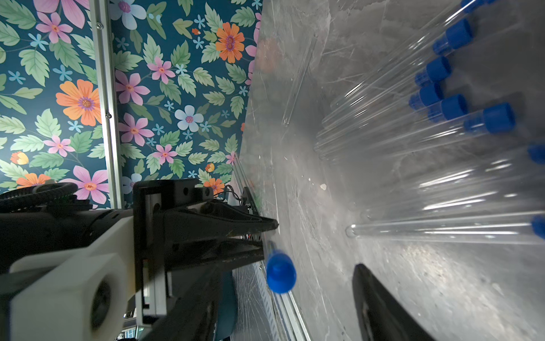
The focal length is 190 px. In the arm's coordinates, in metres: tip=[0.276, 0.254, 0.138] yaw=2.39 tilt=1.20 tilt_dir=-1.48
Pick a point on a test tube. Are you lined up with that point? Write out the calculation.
Test tube: at (508, 233)
Going straight down, the gripper lands at: (295, 273)
Gap right in the image ~ 0.047 m
Gap up in the image ~ 0.017 m
Image right, in the arm's axes = (cos(yaw), sin(yaw)) = (cos(2.39), sin(2.39)) = (-0.731, 0.683)
Image up, in the arm's axes = (-sin(yaw), cos(yaw)) = (-0.683, -0.731)
Move = gap right * image right + gap up * image up = 0.047 * (-0.731, 0.683) + 0.017 * (-0.683, -0.731) = (-0.046, 0.020) m
Target = tip + move = (0.276, 0.254) + (-0.046, 0.020) = (0.230, 0.274) m
Distance to move = sqrt((-0.046)**2 + 0.020**2) = 0.050 m
Lined up (within 0.02 m)? 0.050 >= 0.02, so no
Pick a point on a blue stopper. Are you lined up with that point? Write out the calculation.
Blue stopper: at (498, 116)
Going straight down, the gripper lands at: (295, 273)
Gap right in the image ~ 0.058 m
Gap up in the image ~ 0.080 m
Image right, in the arm's axes = (cos(yaw), sin(yaw)) = (cos(2.39), sin(2.39)) = (-0.731, 0.683)
Image up, in the arm's axes = (-sin(yaw), cos(yaw)) = (-0.683, -0.731)
Move = gap right * image right + gap up * image up = 0.058 * (-0.731, 0.683) + 0.080 * (-0.683, -0.731) = (-0.097, -0.019) m
Target = tip + move = (0.276, 0.254) + (-0.097, -0.019) = (0.179, 0.235) m
Distance to move = sqrt((-0.097)**2 + (-0.019)**2) = 0.099 m
Lined up (within 0.02 m)? 0.099 >= 0.02, so no
